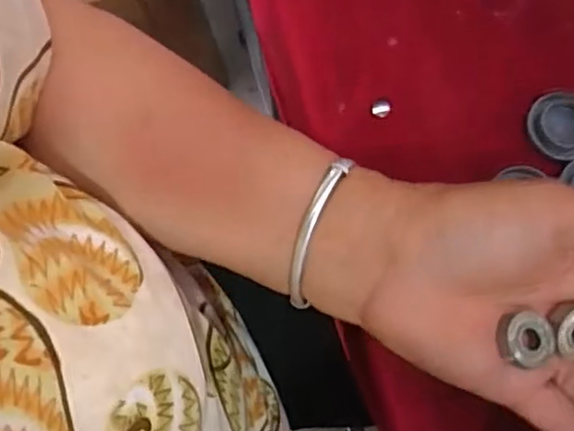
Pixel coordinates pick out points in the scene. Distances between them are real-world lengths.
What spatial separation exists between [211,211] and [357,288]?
0.07 meters

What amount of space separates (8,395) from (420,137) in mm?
215

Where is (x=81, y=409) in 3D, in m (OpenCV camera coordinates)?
(-0.065, 0.061, 0.207)

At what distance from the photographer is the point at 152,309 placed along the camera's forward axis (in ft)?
0.79

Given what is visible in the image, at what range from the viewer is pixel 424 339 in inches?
9.42

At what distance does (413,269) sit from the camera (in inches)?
9.05

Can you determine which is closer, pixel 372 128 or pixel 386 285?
pixel 386 285

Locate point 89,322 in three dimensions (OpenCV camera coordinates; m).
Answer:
(-0.066, 0.036, 0.219)

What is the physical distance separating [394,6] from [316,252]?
0.16 meters

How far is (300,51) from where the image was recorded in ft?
1.07

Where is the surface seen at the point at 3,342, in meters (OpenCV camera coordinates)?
(-0.083, 0.037, 0.191)

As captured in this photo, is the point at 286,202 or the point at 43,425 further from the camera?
the point at 286,202

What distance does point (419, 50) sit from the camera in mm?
329

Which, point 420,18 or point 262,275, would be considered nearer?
point 262,275

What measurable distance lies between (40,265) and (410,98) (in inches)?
7.80

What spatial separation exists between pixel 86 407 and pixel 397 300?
0.369 ft

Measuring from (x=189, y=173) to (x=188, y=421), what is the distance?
9.4 centimetres

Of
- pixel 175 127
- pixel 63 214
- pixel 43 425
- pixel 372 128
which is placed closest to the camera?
pixel 43 425

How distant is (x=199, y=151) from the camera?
0.25 metres

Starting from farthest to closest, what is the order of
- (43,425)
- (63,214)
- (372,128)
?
(372,128) > (63,214) > (43,425)

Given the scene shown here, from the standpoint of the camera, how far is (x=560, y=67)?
326mm

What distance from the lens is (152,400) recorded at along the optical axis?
230 mm

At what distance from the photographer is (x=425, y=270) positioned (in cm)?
22.9
